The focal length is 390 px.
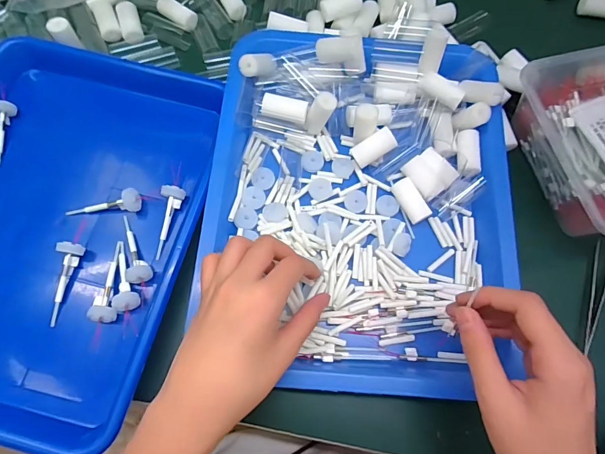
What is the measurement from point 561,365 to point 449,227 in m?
0.164

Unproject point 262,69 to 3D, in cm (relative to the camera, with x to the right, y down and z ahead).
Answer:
(-3.8, -14.9, 37.1)

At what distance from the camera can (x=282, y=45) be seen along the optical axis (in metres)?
0.381

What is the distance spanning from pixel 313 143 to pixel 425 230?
0.136 m

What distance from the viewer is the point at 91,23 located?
1.367 feet

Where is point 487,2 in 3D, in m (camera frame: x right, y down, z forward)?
(0.216, -0.261, 0.446)

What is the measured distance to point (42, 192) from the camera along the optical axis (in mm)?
396

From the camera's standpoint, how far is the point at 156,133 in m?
0.483

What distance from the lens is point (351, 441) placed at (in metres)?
0.314

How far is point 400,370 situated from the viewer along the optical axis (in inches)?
12.31

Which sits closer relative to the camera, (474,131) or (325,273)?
(325,273)

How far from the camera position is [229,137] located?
0.353 meters

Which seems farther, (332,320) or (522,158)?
(522,158)

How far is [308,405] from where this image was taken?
1.057ft

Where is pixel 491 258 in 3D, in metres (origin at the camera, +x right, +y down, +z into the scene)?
(0.162, 0.027, 0.327)

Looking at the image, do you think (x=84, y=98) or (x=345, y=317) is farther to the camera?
(x=84, y=98)

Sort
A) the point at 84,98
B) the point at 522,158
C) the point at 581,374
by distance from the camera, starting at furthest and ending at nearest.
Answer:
the point at 84,98 → the point at 522,158 → the point at 581,374

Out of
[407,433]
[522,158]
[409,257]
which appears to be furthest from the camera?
[522,158]

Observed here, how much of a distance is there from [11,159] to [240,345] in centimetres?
31.9

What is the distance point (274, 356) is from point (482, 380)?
5.05 inches

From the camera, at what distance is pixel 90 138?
44.5 centimetres

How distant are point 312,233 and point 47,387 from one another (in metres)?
0.242

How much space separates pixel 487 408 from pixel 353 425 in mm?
128
